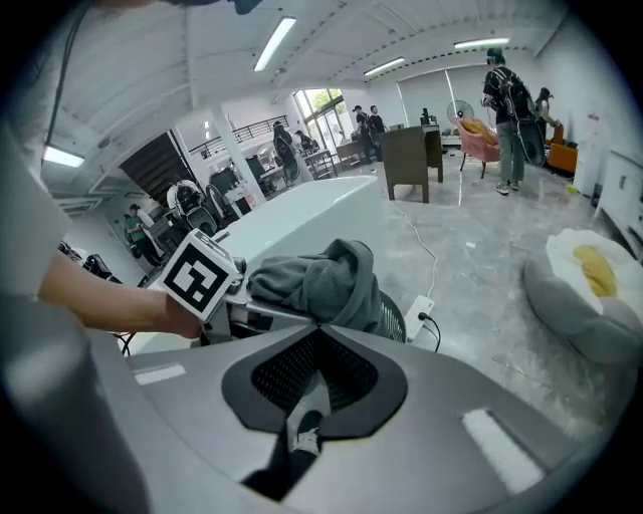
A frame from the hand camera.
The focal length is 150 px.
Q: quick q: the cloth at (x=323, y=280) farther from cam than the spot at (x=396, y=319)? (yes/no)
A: No.
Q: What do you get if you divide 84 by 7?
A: 84 divided by 7 is 12.
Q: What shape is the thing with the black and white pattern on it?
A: Like a cube
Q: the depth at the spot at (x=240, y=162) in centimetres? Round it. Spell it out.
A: Two hundred sixty-two centimetres.
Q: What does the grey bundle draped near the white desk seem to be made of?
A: It seems to be made of soft fabric.
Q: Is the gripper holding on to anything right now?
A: No, nothing
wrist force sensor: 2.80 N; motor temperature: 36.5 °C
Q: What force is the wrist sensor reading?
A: The wrist force sensor reads 2.80 N.
